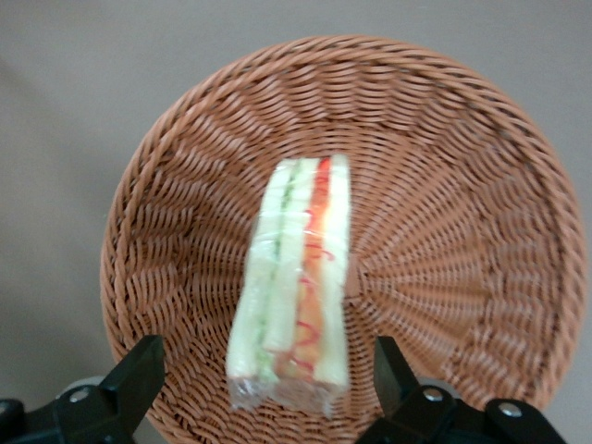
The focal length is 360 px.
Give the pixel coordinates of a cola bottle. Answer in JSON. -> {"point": null}
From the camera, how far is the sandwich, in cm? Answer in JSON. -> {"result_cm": 16.3}
